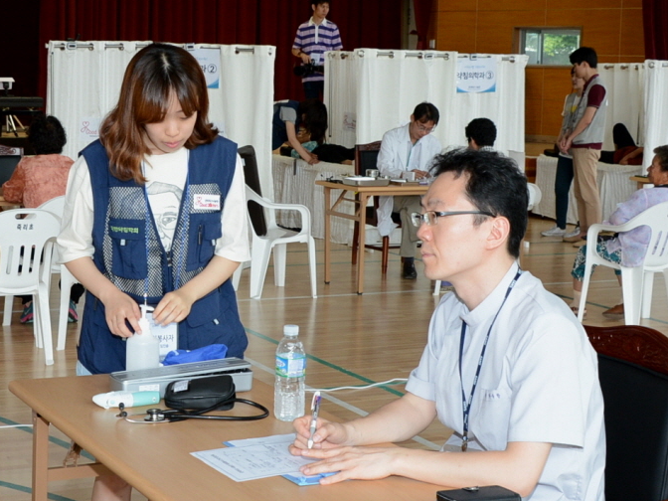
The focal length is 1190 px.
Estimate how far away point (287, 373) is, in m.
2.49
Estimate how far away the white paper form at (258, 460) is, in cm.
217.0
